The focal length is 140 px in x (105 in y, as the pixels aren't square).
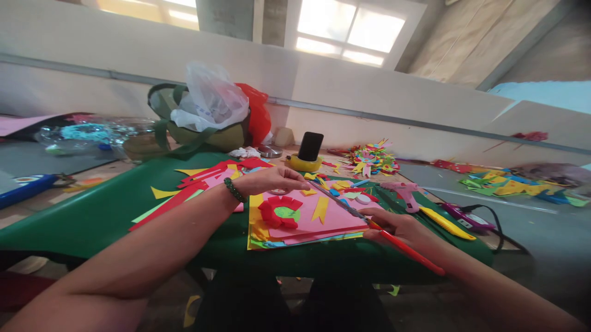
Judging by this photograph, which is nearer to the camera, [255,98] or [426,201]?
[255,98]

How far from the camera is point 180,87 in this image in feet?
1.439

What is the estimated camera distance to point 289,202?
1.116 ft

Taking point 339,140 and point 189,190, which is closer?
point 189,190

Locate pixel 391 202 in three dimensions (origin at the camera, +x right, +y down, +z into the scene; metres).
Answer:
(0.292, 0.138, 0.425)

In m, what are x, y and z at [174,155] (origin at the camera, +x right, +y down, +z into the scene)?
(-0.317, -0.045, 0.384)

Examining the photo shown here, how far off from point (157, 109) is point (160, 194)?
417 mm

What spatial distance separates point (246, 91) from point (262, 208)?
41.5 centimetres

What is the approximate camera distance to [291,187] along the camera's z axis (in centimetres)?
24.0

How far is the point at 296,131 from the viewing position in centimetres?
74.8

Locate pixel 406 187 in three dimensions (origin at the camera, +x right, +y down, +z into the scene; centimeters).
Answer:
(31.7, 7.5, 40.3)

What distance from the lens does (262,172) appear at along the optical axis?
237mm

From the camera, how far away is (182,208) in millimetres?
190

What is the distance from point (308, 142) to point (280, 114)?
284 millimetres

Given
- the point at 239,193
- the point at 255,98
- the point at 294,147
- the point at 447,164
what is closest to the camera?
the point at 239,193

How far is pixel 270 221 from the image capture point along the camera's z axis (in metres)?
0.275

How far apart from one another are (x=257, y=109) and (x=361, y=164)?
1.671 feet

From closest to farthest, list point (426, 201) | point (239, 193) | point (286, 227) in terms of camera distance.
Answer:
point (239, 193), point (286, 227), point (426, 201)

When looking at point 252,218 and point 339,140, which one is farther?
point 339,140

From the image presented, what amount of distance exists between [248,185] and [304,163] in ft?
1.091

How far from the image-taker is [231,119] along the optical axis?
0.426 m

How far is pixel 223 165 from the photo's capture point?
450 millimetres

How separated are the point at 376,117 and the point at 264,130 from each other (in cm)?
52.1
